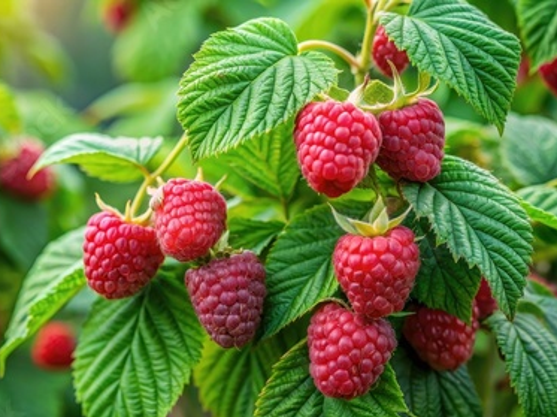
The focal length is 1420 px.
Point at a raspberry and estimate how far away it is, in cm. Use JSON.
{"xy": [335, 145], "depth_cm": 32.1}
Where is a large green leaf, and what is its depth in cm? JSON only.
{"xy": [248, 85], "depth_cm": 34.4}
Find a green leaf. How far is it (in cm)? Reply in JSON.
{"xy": [478, 224], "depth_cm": 33.8}
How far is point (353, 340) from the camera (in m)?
0.33
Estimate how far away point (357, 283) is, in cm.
33.0
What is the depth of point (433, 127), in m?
0.34
